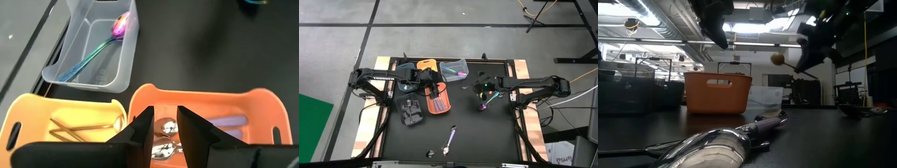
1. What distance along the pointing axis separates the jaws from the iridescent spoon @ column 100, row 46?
22.5cm
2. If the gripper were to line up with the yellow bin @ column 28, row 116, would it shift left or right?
Left
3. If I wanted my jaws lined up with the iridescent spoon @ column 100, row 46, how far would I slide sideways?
Left by 11.4cm
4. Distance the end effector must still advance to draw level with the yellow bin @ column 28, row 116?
13.6cm
